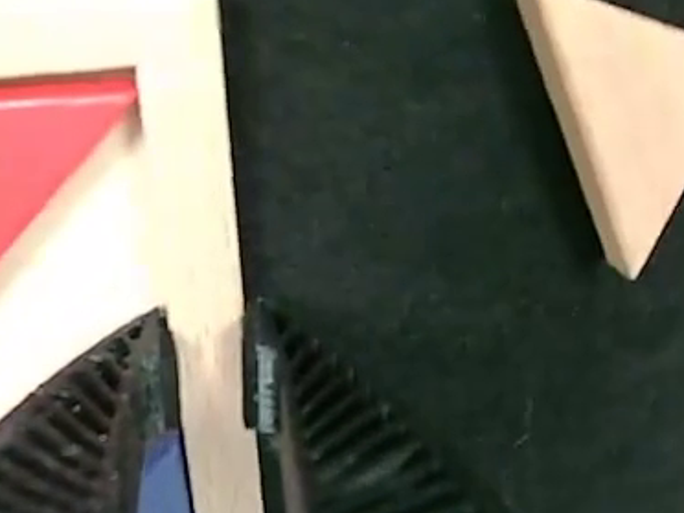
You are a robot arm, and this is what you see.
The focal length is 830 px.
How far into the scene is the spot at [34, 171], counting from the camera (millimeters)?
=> 115mm
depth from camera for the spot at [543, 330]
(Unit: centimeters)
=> 14.7cm
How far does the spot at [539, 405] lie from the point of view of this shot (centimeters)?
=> 15.4cm
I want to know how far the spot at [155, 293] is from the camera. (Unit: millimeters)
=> 127mm
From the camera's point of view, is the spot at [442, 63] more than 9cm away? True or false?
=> true
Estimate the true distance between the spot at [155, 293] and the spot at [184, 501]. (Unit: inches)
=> 1.4in
